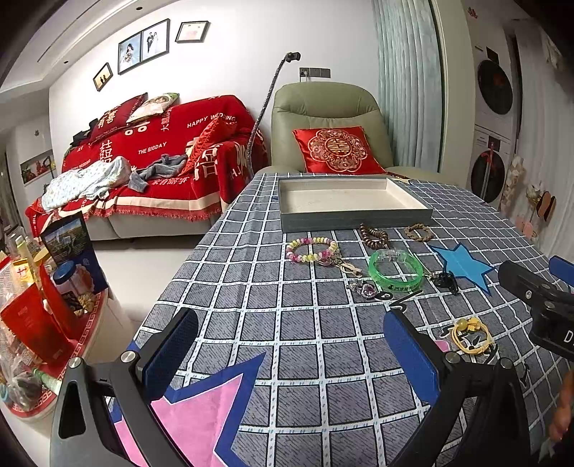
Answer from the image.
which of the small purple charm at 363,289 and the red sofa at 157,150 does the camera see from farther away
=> The red sofa.
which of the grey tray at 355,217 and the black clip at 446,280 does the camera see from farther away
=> The grey tray.
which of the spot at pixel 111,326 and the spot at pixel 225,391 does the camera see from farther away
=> The spot at pixel 111,326.
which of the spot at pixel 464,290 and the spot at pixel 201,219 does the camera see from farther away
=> The spot at pixel 201,219.
